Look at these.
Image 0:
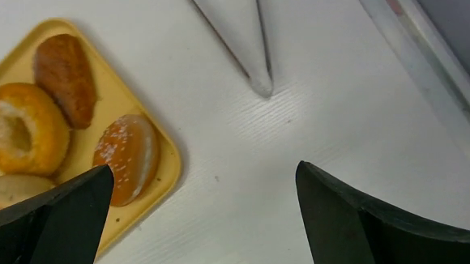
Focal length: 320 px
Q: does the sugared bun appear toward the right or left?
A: Left.
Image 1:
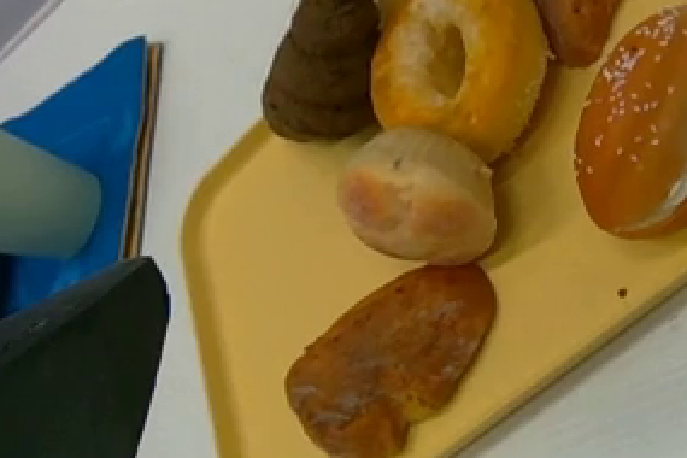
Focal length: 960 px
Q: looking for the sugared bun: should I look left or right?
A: Right.
